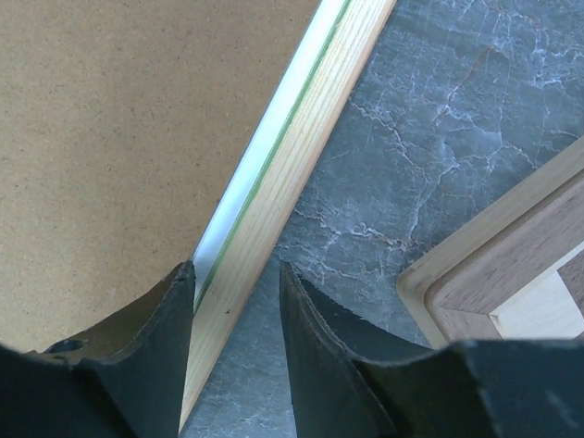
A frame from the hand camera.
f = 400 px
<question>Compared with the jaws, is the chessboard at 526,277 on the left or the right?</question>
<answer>right</answer>
